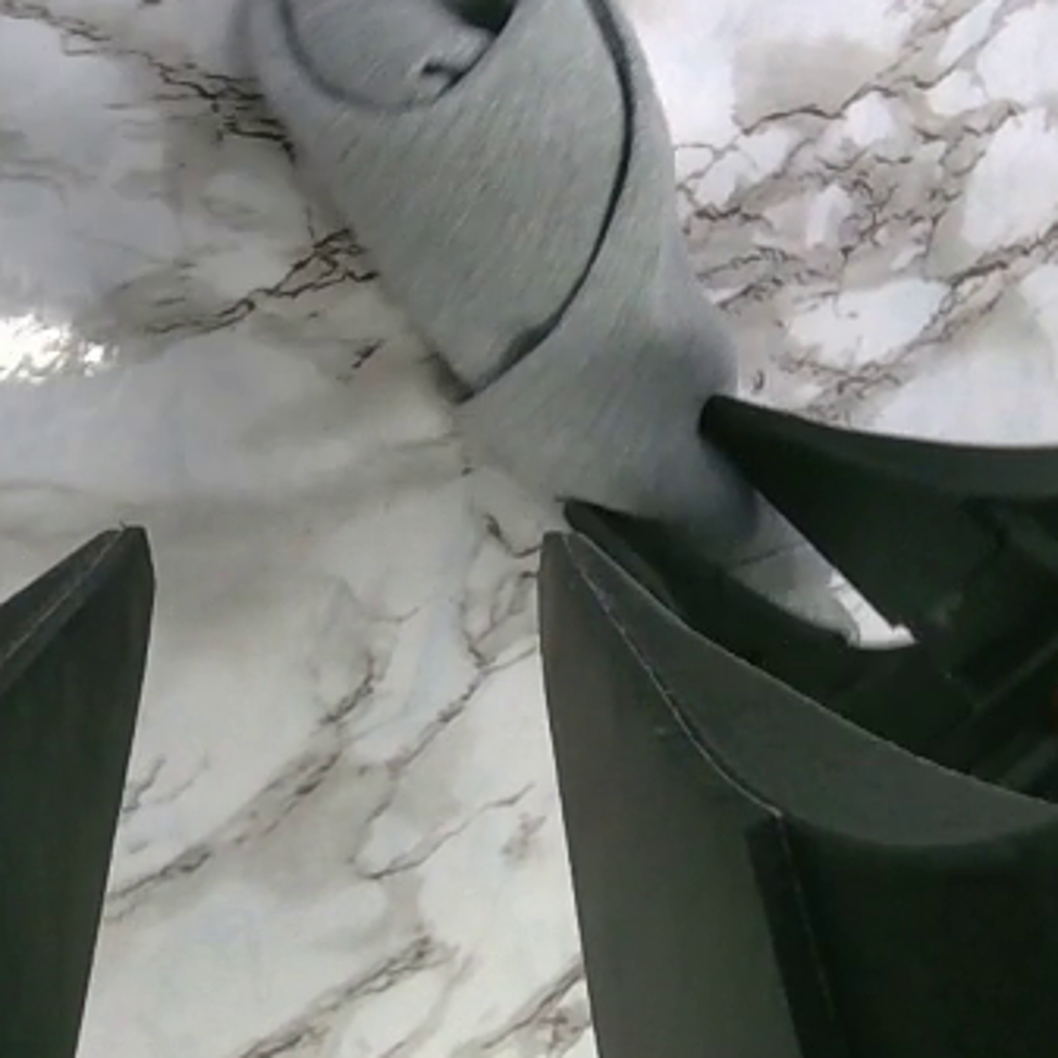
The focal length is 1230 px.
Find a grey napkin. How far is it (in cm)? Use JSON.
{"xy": [444, 61], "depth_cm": 19.4}
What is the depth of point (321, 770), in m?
0.281
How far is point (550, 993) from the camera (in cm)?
38.4
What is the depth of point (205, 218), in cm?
21.0
